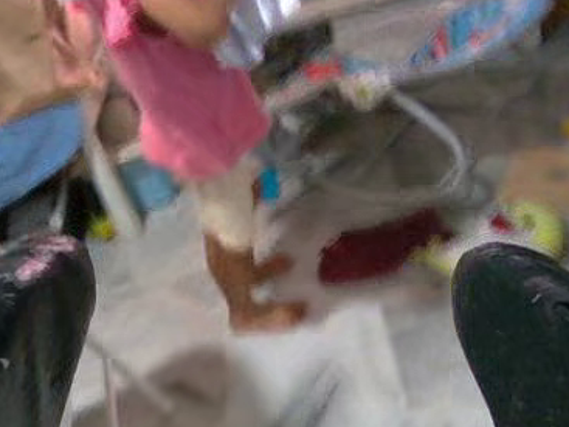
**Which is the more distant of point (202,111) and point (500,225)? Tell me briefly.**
I'd go with point (500,225).

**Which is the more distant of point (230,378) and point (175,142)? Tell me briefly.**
I'd go with point (230,378).

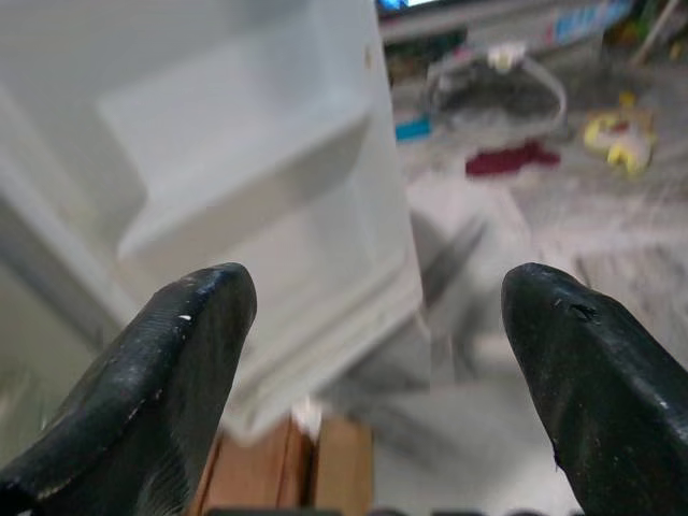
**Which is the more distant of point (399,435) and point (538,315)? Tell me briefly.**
I'd go with point (399,435).

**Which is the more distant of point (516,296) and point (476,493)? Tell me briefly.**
I'd go with point (476,493).

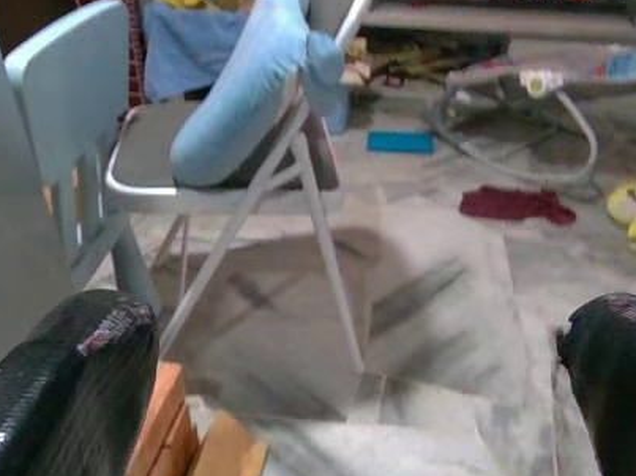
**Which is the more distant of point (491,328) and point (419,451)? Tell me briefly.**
I'd go with point (491,328).

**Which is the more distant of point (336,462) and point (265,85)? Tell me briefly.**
I'd go with point (336,462).

